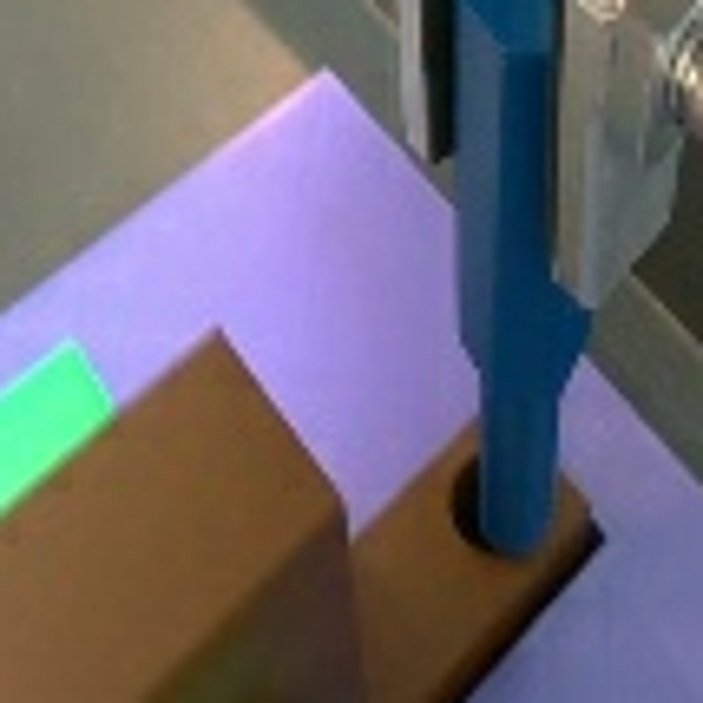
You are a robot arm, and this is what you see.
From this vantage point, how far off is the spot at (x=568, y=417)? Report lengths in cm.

23.4 centimetres

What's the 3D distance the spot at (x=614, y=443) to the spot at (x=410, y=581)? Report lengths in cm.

5.6 centimetres

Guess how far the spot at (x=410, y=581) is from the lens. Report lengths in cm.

21.0 centimetres

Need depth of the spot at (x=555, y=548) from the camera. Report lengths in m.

0.212 metres

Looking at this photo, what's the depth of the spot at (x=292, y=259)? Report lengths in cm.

26.3 centimetres

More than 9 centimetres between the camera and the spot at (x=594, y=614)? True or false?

true

